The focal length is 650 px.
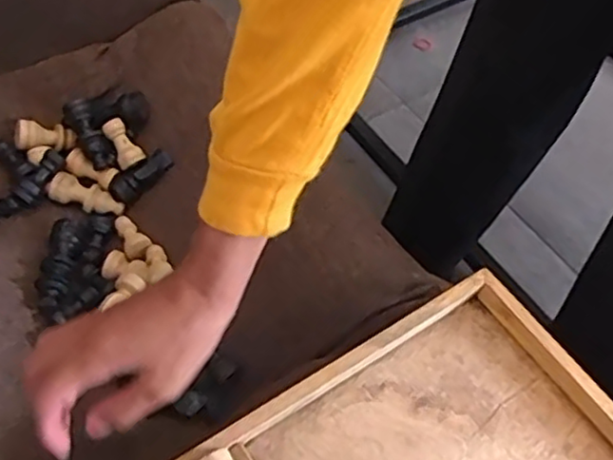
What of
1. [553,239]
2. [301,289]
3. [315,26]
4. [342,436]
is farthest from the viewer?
[553,239]

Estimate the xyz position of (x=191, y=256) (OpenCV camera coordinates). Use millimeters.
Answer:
(-74, 16, 411)

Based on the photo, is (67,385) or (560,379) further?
(560,379)

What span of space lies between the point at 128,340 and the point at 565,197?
92.6 centimetres

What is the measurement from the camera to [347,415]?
492mm

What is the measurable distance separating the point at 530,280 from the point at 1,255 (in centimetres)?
82.8

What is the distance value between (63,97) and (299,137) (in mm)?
477

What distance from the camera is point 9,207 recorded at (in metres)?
0.66

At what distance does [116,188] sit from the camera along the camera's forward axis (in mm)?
686

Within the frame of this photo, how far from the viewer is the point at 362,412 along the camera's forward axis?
494mm

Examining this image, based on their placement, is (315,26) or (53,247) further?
(53,247)

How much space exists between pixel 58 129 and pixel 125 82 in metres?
0.10

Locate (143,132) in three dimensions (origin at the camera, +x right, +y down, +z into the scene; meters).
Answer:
(-0.186, -0.111, 0.720)

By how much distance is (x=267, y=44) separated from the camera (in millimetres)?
331

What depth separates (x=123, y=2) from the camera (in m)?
0.72

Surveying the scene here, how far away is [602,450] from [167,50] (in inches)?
23.15

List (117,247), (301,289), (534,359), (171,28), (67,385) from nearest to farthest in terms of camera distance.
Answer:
(67,385), (534,359), (301,289), (117,247), (171,28)

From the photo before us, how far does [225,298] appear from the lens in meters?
0.41

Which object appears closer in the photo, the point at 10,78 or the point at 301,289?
the point at 301,289

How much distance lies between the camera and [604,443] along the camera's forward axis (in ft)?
1.66

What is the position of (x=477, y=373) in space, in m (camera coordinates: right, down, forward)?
(0.131, 0.110, 0.522)

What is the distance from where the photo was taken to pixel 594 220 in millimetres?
1116

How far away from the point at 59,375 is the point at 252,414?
139 millimetres
